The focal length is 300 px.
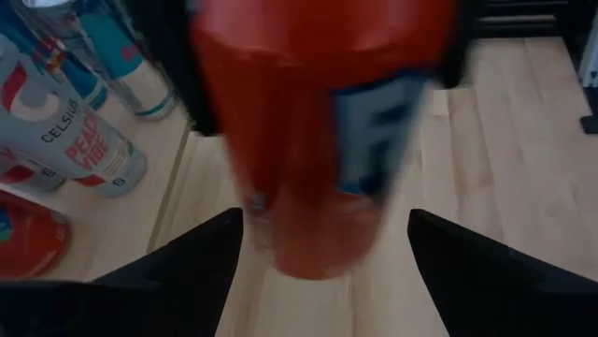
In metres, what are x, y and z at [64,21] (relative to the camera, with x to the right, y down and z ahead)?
(-0.176, -0.111, 0.222)

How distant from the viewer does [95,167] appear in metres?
0.248

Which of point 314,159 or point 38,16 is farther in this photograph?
point 38,16

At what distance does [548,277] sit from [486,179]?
1.328 ft

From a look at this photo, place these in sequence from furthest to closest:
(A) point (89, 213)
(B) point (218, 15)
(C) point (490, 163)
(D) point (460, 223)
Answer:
(C) point (490, 163), (D) point (460, 223), (A) point (89, 213), (B) point (218, 15)

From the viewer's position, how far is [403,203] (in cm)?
40.8

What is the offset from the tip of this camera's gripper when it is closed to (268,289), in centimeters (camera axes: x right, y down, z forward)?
(-5.1, 12.9, 26.8)

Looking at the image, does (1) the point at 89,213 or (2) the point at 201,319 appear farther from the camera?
(1) the point at 89,213

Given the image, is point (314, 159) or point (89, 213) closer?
point (314, 159)

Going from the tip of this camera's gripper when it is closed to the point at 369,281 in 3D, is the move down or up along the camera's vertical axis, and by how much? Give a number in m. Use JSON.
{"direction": "down", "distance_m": 0.115}

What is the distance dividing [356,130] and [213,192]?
1.338ft

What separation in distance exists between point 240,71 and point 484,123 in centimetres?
48.3

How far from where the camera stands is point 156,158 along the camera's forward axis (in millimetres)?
308

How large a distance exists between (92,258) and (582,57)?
70.3 cm

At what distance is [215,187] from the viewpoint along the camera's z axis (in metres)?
0.451

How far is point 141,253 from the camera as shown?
265 mm

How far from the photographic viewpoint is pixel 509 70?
0.487 m

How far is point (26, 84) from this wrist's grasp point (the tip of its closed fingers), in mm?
205

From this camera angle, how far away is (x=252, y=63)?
0.061 m

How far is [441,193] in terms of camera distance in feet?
1.339

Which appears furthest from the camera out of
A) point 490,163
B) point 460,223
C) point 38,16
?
point 490,163

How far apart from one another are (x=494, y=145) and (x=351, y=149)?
0.448m

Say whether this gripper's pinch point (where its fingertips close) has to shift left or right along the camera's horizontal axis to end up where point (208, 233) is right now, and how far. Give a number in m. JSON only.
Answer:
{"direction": "left", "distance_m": 0.035}

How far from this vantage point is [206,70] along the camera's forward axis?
73mm

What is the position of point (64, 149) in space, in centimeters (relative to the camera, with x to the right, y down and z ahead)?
(-17.4, -1.6, 21.9)

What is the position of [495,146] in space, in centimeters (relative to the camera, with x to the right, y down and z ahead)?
(27.9, -3.6, 43.0)

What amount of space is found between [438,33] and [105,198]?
321mm
